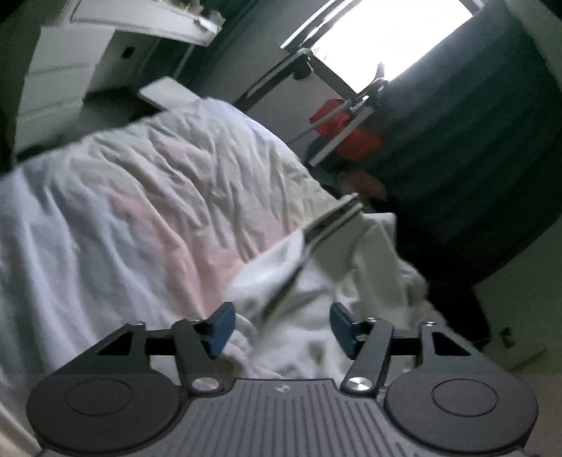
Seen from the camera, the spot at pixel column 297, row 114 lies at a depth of 1547 mm.
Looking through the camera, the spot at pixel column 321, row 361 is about 309 mm away.
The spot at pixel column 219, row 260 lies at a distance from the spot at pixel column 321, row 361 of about 181 mm.
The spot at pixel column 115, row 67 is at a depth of 1108 mm.
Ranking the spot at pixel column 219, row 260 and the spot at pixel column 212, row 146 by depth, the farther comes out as the spot at pixel column 212, row 146.
